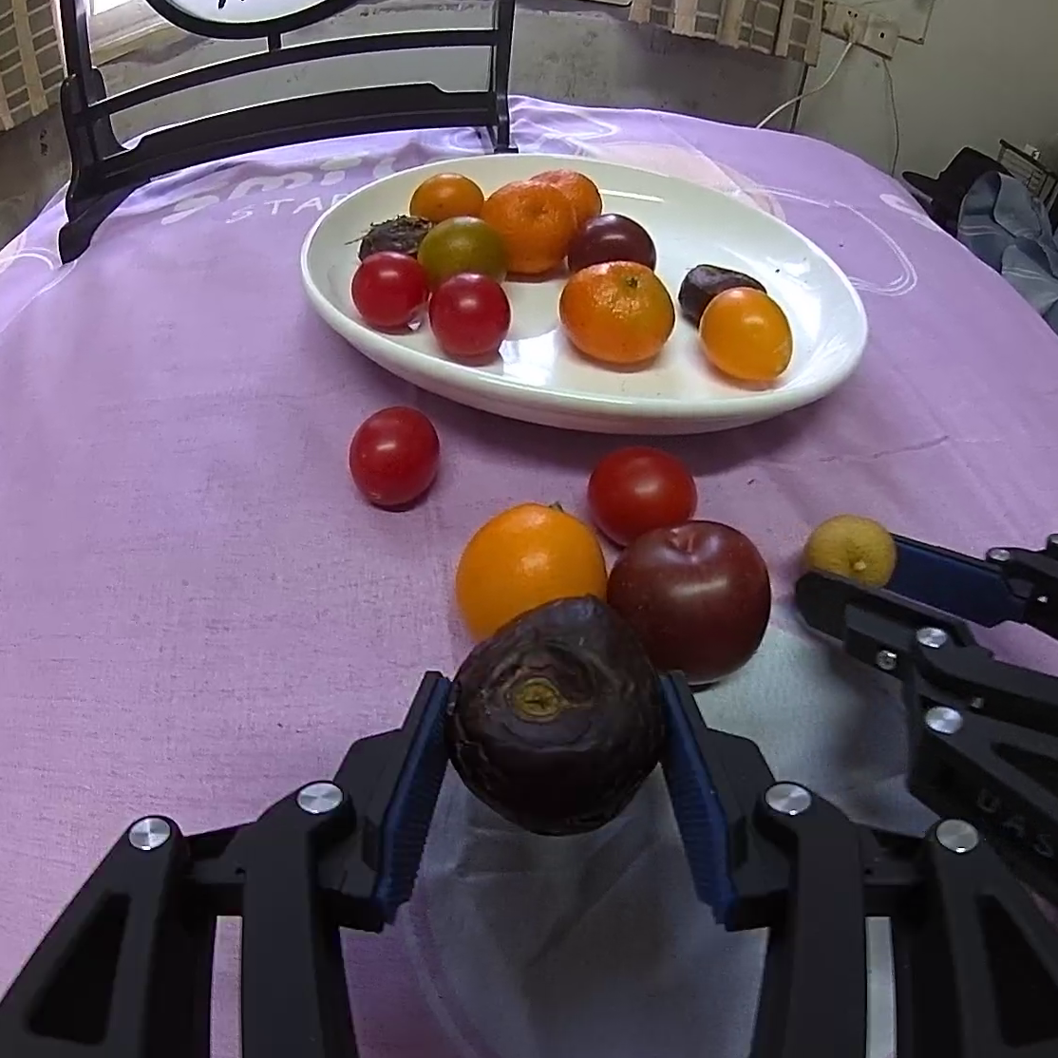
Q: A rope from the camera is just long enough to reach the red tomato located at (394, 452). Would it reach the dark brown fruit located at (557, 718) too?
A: Yes.
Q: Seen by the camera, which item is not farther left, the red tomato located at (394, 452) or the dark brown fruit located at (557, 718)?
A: The dark brown fruit.
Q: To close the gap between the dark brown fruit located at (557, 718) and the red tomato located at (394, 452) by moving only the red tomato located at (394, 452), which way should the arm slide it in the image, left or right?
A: Right.
